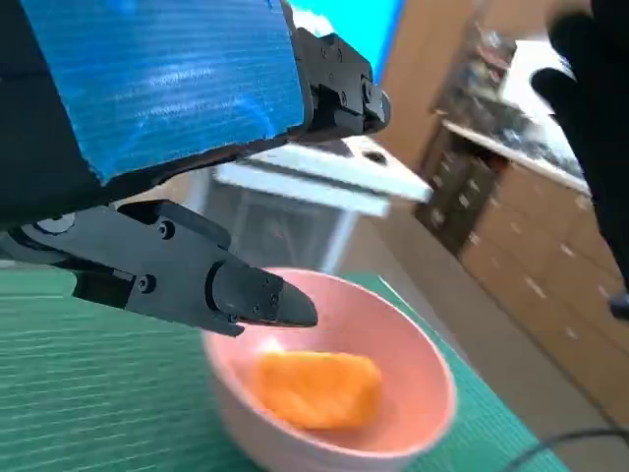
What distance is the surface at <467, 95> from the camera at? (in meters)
2.99 m.
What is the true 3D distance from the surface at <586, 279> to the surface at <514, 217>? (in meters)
0.57 m.
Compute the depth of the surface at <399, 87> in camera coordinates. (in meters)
3.09 m.
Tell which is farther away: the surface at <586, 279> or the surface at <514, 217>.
The surface at <514, 217>.
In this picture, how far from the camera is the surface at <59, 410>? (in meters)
0.27 m.
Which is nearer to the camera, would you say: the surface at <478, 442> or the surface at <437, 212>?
The surface at <478, 442>.
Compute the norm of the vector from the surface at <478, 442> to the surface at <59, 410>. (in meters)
0.37 m.
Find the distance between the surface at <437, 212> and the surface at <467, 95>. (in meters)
0.94 m.
